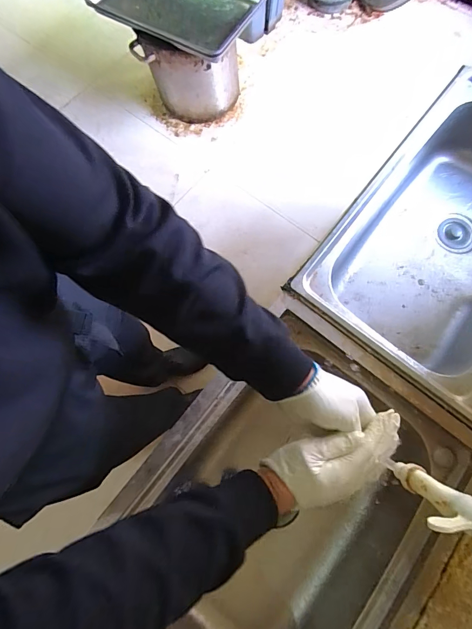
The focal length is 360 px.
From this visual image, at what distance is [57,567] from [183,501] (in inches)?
4.61

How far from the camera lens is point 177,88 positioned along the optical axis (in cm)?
143.4

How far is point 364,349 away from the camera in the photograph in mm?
607

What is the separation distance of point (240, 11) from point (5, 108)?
1457 millimetres

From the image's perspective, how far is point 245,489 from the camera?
41.0 cm

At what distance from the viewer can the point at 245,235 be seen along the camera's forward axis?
156.0 cm

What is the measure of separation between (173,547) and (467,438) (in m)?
0.487

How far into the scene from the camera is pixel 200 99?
1444 mm

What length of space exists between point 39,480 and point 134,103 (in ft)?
5.624

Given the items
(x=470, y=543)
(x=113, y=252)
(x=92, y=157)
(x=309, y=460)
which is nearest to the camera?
(x=92, y=157)

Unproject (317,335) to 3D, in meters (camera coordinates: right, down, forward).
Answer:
(0.154, 0.030, 0.634)

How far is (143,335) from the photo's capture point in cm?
96.8

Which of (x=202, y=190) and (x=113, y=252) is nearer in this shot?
(x=113, y=252)

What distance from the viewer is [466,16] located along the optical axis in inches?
63.23

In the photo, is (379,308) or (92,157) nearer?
(92,157)

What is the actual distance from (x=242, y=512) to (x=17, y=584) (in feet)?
0.630

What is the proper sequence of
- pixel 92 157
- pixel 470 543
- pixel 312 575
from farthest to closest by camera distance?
1. pixel 312 575
2. pixel 470 543
3. pixel 92 157

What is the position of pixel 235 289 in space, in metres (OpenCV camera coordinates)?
(0.004, -0.033, 0.388)

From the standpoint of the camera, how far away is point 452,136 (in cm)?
79.7

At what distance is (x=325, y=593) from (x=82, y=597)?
1.917 ft

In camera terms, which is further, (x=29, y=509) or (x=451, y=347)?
(x=451, y=347)

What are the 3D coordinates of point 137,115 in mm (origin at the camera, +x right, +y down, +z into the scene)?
(-455, -980, 1676)

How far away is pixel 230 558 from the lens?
0.355 meters
